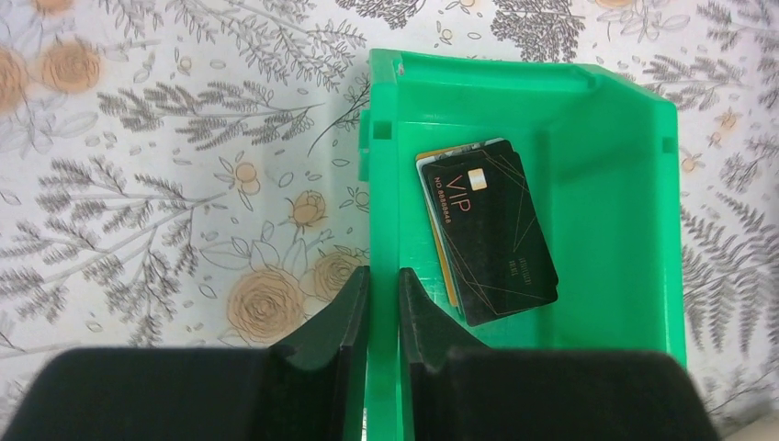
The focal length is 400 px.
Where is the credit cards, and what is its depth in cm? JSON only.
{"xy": [487, 233], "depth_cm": 20.8}
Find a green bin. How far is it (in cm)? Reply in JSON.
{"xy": [606, 185], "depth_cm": 18.0}
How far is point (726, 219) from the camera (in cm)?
24.5
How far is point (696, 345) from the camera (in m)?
0.24
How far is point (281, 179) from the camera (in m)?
0.21
